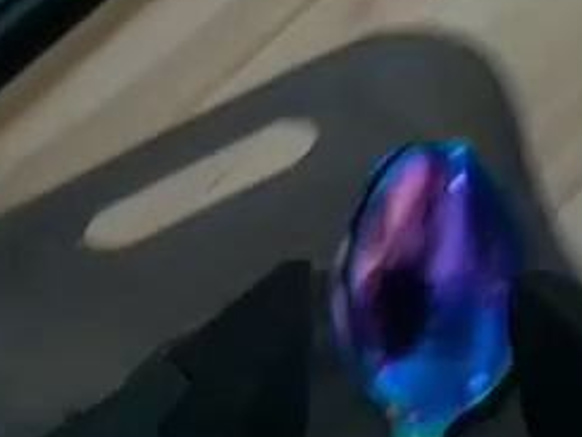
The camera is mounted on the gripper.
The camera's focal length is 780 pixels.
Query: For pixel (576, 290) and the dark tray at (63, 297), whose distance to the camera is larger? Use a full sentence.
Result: Comparing how far pixel (576, 290) and the dark tray at (63, 297) are from the camera, the farther is the dark tray at (63, 297).
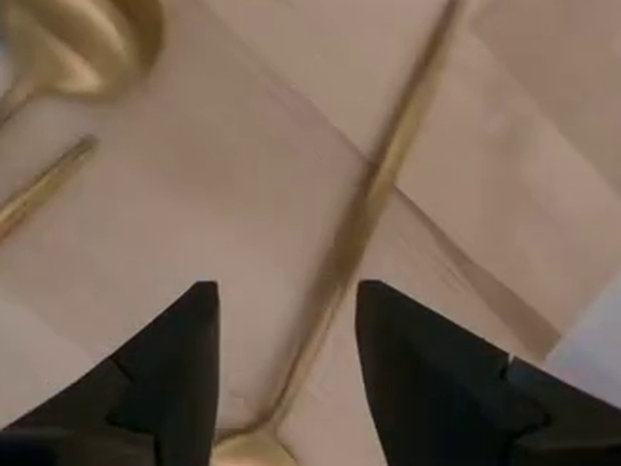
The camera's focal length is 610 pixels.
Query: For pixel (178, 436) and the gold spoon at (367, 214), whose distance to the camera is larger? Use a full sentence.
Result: Comparing how far pixel (178, 436) and the gold spoon at (367, 214) are from the camera, the farther is the gold spoon at (367, 214).
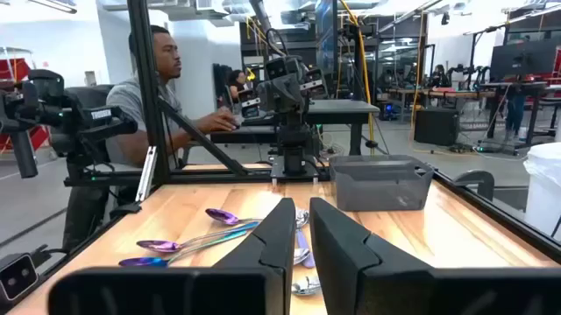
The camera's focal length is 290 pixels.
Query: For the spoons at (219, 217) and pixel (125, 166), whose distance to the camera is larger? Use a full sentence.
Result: Comparing how far the spoons at (219, 217) and pixel (125, 166) are from the camera, the farther is pixel (125, 166).
